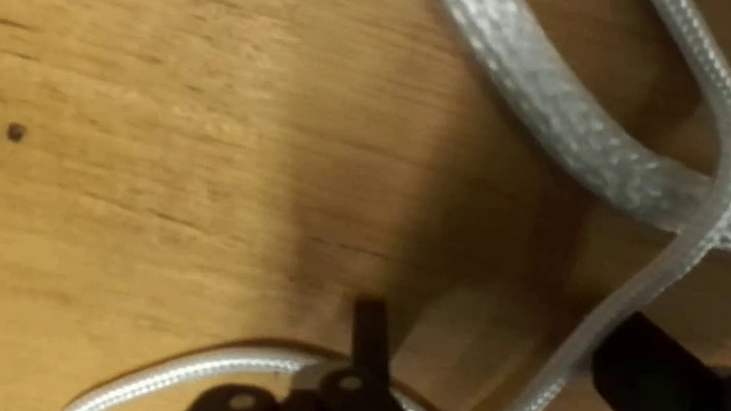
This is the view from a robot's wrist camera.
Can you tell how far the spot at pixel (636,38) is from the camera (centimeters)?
14.3 centimeters.
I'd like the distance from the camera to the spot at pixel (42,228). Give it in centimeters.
16.9 centimeters.
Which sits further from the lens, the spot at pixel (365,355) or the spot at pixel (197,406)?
The spot at pixel (365,355).
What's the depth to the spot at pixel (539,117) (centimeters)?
14.4 centimeters.
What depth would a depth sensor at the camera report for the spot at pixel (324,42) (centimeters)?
14.9 centimeters.
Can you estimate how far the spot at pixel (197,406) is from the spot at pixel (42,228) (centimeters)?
7.9 centimeters.
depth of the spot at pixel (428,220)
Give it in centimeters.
16.0 centimeters.
